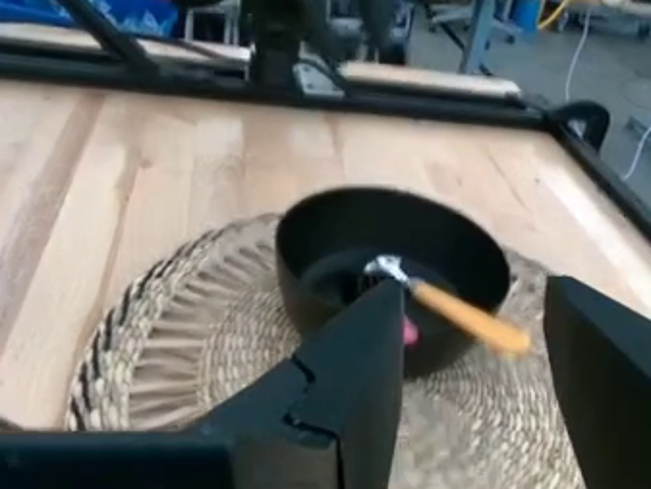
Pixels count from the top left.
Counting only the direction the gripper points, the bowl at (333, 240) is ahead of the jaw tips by 34 cm.
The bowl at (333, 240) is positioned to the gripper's left.
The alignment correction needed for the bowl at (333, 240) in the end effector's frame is 7 cm left and 15 cm down.
